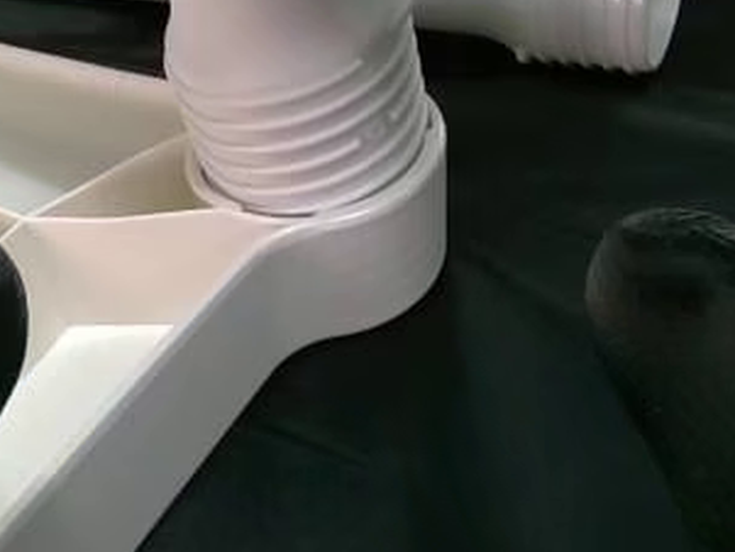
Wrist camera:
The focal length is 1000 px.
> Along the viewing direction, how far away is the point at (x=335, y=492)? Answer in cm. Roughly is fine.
17
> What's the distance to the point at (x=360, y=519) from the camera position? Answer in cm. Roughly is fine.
17
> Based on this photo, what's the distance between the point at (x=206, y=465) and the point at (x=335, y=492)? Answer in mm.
25
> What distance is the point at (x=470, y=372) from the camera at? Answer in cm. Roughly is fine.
18
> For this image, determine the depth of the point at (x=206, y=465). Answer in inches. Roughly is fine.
7
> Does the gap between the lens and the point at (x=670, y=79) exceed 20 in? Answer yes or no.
no
